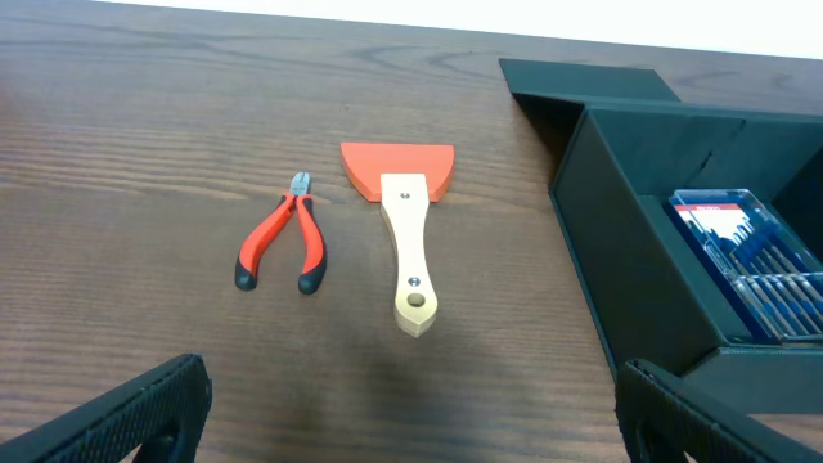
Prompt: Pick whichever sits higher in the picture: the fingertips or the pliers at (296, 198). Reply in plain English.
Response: In the picture, the pliers at (296, 198) appears higher than the fingertips.

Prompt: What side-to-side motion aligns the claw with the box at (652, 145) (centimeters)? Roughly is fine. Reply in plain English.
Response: For the box at (652, 145): 18 cm to the right.

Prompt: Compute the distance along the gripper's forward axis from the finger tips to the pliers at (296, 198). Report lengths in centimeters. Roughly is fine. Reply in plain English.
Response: About 21 cm, forward only.

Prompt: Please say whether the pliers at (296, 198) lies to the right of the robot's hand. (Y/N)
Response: N

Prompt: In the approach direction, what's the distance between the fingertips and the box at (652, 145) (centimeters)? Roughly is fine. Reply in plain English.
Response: Still 24 cm.

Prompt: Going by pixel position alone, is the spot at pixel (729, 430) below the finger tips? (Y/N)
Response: Y.

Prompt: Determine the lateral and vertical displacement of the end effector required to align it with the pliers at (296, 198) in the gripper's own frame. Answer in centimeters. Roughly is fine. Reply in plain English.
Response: The sideways and vertical offset from the gripper's axis to the pliers at (296, 198) is 9 cm to the left and 4 cm down.

